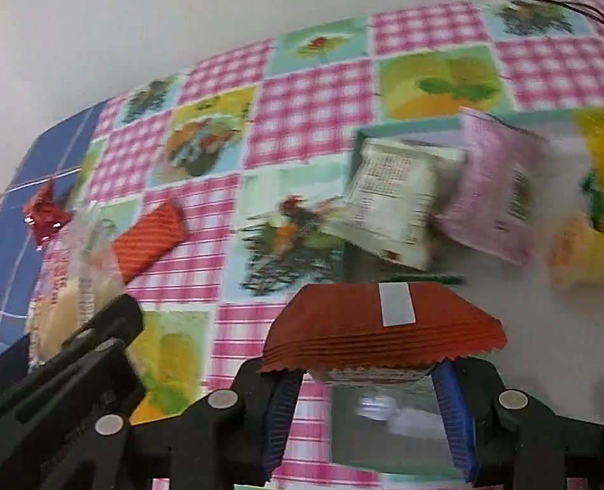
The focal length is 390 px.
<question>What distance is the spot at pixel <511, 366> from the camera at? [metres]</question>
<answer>about 0.191 metres</answer>
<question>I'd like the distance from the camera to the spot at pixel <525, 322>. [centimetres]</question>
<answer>about 19.8 centimetres</answer>
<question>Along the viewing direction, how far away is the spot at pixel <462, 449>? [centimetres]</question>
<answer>about 6.6 centimetres</answer>
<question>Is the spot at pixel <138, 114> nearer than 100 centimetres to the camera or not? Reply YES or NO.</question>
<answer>YES</answer>
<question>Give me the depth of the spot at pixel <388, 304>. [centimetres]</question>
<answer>about 9.6 centimetres</answer>
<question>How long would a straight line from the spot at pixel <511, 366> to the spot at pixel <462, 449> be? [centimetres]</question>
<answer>about 15.4 centimetres</answer>
